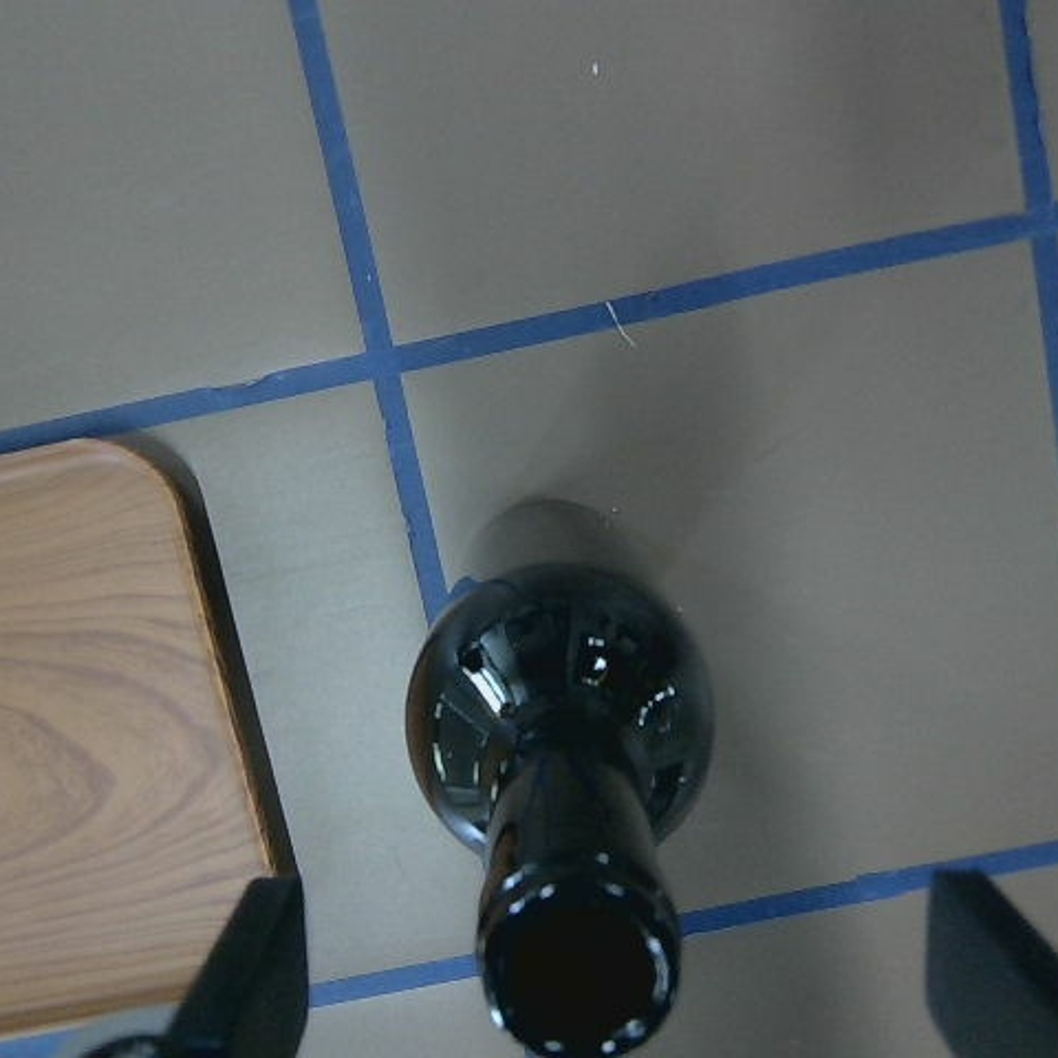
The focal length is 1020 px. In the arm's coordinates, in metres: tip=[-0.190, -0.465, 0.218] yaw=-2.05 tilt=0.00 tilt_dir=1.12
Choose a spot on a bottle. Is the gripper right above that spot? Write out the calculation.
Bottle: pixel (556, 695)
Spot straight below the gripper: (609, 899)
Gap right in the image ~ -0.007 m
Gap up in the image ~ 0.018 m
Image right, in the arm's axes = (cos(yaw), sin(yaw)) = (cos(-2.05), sin(-2.05)) = (-0.461, -0.887)
Image up, in the arm's axes = (-sin(yaw), cos(yaw)) = (0.887, -0.461)
Move = gap right * image right + gap up * image up = -0.007 * (-0.461, -0.887) + 0.018 * (0.887, -0.461) = (0.019, -0.002) m
Target = tip + move = (-0.190, -0.465) + (0.019, -0.002) = (-0.171, -0.467) m
Distance to move = sqrt(0.019**2 + (-0.002)**2) = 0.019 m
Lined up (within 0.02 m)? 0.019 < 0.02, so yes
